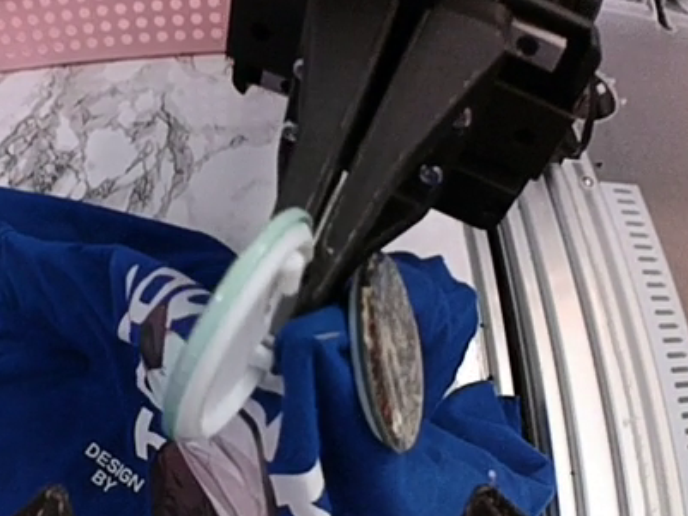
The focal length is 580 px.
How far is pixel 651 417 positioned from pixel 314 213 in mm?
321

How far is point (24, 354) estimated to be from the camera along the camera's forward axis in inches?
11.13

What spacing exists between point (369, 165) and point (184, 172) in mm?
299

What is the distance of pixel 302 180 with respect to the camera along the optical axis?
0.11 meters

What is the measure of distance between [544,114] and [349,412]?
9.5 centimetres

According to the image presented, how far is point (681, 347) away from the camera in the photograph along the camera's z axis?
1.189 ft

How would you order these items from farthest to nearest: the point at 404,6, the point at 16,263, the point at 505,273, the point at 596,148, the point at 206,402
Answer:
the point at 596,148 > the point at 505,273 > the point at 16,263 > the point at 404,6 > the point at 206,402

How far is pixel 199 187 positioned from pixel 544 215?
9.74 inches

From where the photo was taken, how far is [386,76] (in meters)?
0.12

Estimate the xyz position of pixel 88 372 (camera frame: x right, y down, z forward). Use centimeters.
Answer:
(-13.5, 6.3, 28.8)

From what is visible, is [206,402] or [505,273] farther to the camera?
[505,273]

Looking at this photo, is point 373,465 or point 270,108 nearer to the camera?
point 373,465

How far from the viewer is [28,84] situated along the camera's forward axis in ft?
1.39

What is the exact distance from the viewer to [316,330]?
10.2 cm

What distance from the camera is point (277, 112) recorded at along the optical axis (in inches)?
16.78

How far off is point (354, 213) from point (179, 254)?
0.806 feet

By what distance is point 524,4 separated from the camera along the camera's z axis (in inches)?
5.49

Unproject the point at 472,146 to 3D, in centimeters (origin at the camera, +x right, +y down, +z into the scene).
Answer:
(3.7, -3.1, 16.3)

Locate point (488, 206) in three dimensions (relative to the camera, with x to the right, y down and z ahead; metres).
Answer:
(0.043, -0.015, 0.171)

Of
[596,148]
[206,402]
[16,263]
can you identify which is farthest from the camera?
[596,148]

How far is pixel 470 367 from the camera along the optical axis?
32.6cm

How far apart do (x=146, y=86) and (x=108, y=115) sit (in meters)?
0.04

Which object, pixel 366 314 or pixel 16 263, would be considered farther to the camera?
pixel 16 263
